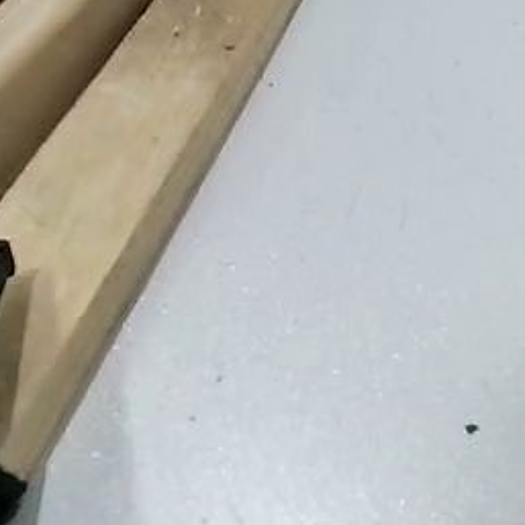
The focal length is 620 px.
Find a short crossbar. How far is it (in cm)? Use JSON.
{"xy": [144, 168], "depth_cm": 11.1}
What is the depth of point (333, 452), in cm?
9.5
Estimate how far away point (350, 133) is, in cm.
12.5
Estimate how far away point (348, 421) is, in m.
0.10
